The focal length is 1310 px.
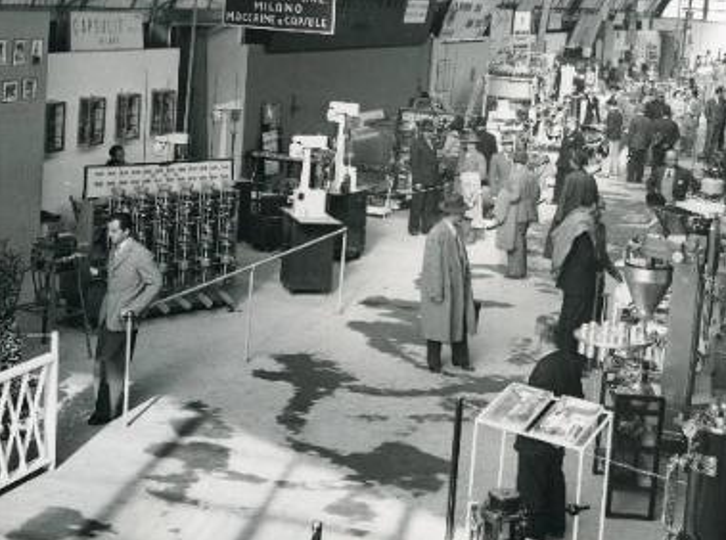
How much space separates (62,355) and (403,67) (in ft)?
69.7

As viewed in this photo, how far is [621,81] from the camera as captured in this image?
139 feet

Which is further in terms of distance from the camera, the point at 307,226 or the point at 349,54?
the point at 349,54

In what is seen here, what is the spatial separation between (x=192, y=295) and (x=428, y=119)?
13.1 metres

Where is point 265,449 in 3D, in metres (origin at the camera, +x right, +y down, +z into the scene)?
(-0.79, 1.45, 10.75)

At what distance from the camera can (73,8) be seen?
20756mm

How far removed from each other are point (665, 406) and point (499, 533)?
3444 millimetres

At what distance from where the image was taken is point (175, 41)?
79.1 ft

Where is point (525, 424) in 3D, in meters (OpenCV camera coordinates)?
(1.01, 0.95, 8.14)

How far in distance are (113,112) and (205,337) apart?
7662 mm

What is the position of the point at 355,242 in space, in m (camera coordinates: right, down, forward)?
(-0.11, -0.40, 18.82)

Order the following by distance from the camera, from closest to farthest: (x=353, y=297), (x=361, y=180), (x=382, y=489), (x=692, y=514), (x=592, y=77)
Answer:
(x=692, y=514) → (x=382, y=489) → (x=353, y=297) → (x=361, y=180) → (x=592, y=77)

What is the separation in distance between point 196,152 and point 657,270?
14577 millimetres

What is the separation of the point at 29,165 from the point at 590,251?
8.18 m

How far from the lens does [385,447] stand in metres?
11.0

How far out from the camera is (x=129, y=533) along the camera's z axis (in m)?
8.88

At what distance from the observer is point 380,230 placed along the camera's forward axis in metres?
21.3

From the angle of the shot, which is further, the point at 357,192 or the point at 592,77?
the point at 592,77

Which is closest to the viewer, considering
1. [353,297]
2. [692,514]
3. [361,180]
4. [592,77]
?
[692,514]

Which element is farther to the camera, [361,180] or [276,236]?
[361,180]

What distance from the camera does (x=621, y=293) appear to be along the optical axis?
1327 cm

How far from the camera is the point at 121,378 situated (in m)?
11.2

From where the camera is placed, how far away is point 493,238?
21033 millimetres
